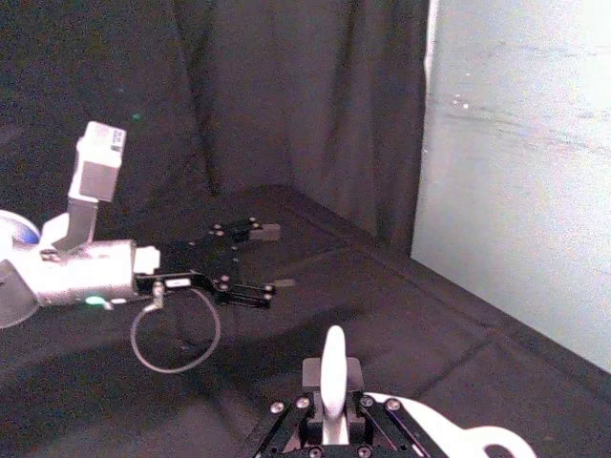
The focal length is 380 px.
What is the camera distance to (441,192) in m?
0.877

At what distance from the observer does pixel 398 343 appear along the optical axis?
17.02 inches

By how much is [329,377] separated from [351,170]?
0.804 meters

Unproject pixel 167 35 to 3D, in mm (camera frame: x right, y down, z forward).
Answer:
(-246, -348, 668)

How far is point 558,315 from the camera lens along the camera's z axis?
723mm

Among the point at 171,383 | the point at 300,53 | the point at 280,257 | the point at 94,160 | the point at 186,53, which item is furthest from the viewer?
the point at 300,53

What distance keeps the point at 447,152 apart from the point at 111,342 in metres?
0.737

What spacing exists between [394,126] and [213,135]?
400 millimetres

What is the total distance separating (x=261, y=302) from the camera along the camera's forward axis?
1.195 ft

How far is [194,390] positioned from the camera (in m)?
0.380

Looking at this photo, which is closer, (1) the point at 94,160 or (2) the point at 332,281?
(1) the point at 94,160

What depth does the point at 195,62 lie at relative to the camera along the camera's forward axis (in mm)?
708

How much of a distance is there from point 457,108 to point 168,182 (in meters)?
0.626

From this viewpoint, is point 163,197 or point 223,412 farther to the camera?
point 163,197

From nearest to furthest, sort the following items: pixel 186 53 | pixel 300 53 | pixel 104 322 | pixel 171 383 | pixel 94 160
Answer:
pixel 94 160, pixel 171 383, pixel 104 322, pixel 186 53, pixel 300 53

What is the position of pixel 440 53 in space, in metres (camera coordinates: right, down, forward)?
(0.284, -0.368, 0.781)

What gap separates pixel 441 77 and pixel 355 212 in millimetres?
363

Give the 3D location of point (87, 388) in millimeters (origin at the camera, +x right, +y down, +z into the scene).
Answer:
(-224, 164, 383)

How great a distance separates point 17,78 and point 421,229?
87.4 centimetres

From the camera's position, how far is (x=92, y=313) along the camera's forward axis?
0.490 meters

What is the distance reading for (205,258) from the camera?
376mm

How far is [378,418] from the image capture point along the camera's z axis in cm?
12.3

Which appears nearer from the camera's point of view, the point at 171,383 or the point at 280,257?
the point at 171,383
